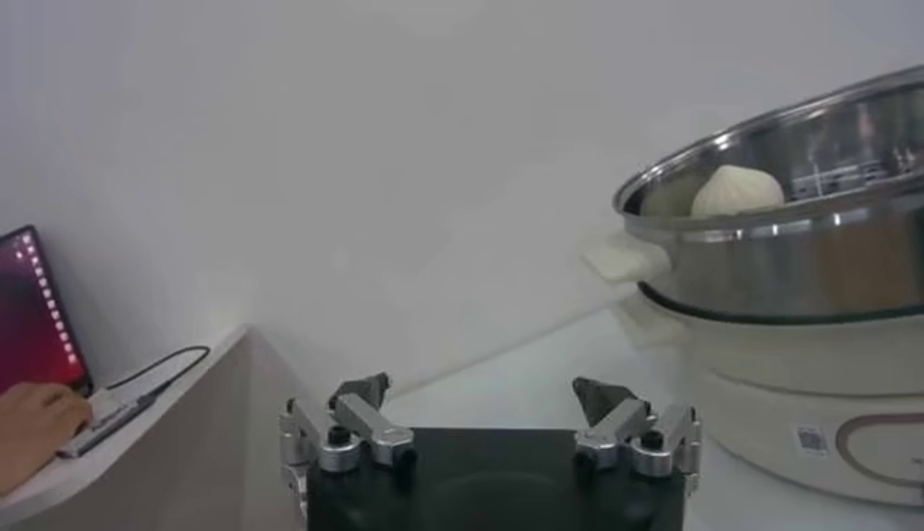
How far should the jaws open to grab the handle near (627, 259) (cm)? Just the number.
4.3

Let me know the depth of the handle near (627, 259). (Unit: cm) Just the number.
36.2

